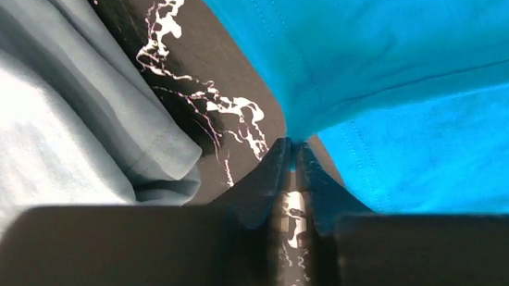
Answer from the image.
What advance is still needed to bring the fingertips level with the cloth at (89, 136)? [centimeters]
Moving straight along its axis, the tool tip reaches the level of the cloth at (89, 136) after 1.2 centimeters.
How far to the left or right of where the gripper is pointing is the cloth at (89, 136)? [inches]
The sideways correction needed to align the end effector with the cloth at (89, 136) is 3.7 inches left.
